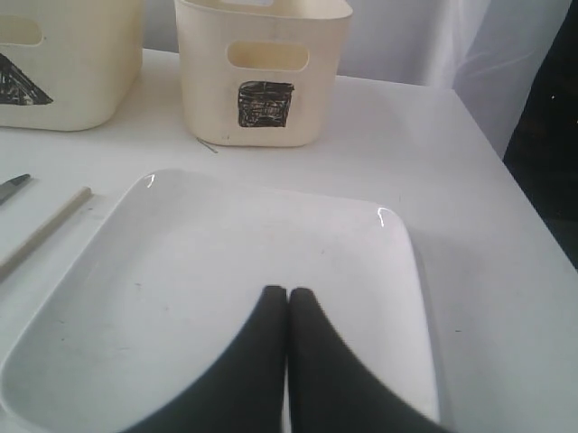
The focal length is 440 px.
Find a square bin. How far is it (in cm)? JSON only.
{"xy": [263, 73], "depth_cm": 43.5}
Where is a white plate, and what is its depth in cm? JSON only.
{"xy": [227, 299], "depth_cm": 31.7}
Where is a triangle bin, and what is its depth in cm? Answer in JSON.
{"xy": [63, 63], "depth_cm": 42.6}
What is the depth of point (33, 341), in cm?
27.2
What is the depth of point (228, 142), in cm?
49.7
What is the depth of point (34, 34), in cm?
40.7
